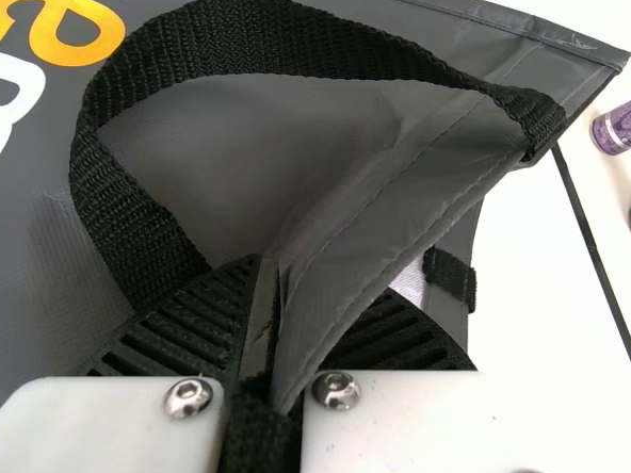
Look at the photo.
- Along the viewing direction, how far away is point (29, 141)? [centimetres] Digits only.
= 19.4
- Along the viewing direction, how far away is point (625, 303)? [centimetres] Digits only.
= 47.5
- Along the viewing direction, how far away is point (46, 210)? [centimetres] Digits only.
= 18.1
